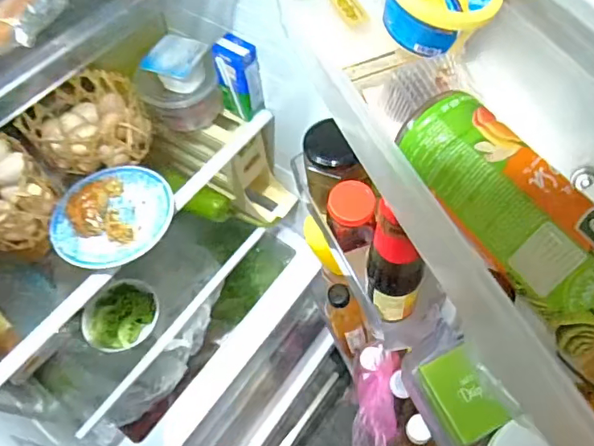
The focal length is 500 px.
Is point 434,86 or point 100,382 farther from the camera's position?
point 100,382

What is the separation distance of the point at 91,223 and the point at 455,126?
494mm

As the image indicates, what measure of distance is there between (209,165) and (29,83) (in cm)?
31.6

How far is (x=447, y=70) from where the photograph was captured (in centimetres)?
31.0

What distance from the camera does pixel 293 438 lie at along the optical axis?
1.234 meters

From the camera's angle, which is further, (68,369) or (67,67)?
(68,369)

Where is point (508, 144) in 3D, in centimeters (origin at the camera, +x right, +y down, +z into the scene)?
(11.1, -4.1, 25.5)

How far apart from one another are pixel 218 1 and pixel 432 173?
0.488 metres

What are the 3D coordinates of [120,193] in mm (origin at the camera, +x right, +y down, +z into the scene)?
(-230, -40, 674)

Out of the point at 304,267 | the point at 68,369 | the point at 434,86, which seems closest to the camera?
the point at 434,86

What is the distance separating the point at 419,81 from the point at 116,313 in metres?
0.620

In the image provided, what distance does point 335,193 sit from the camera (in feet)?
1.617

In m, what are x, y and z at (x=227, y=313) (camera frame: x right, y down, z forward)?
(-0.150, 0.197, 1.124)

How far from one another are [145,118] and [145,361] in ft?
1.227

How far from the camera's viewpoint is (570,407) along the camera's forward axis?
193 millimetres

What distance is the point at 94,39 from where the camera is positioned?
1.469ft

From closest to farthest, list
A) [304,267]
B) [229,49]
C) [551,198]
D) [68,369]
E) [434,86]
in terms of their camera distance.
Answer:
1. [551,198]
2. [434,86]
3. [229,49]
4. [68,369]
5. [304,267]

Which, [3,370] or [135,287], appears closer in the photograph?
[3,370]

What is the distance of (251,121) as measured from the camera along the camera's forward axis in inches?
29.40

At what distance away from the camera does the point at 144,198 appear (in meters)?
0.674

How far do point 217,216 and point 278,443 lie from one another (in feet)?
2.052

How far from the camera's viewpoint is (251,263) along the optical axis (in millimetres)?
1121

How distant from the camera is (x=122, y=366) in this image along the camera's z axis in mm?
892
